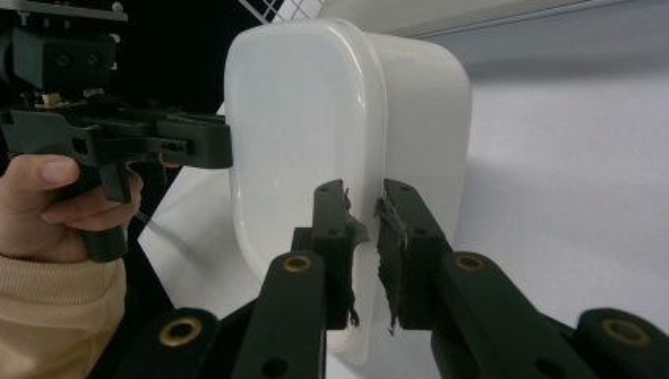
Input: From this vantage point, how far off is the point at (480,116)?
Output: 19.5 cm
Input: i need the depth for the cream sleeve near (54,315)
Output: 24.2 cm
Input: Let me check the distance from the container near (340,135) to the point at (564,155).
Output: 11.3 cm
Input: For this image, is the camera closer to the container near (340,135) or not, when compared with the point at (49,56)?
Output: yes
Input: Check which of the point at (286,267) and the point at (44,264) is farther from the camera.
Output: the point at (44,264)
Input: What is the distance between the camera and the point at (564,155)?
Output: 15.5 cm
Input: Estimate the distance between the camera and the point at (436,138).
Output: 12.8 cm
